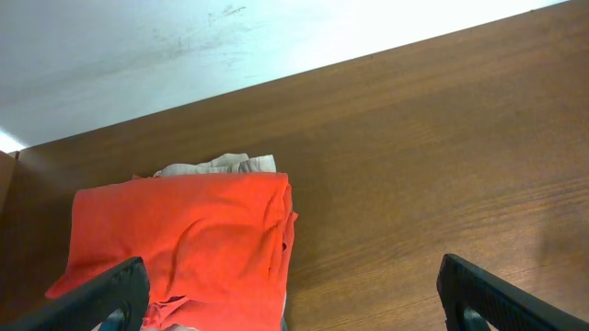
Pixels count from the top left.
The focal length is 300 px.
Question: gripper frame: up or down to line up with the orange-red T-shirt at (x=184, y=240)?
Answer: It's down.

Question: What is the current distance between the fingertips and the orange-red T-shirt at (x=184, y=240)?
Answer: 10 in from the fingertips.

